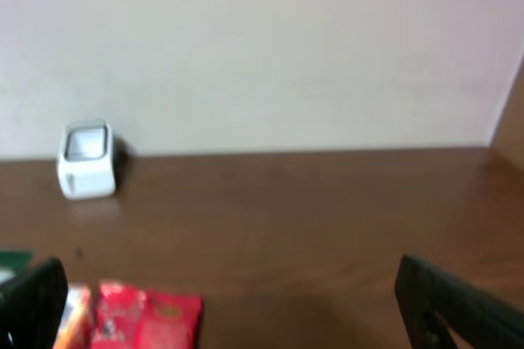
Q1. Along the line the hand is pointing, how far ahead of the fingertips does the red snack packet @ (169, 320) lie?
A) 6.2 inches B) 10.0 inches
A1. A)

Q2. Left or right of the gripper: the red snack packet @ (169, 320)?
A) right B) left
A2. B)

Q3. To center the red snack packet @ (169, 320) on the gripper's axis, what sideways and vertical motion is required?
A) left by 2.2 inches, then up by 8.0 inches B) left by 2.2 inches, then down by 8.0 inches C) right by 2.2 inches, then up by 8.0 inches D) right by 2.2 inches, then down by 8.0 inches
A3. B)

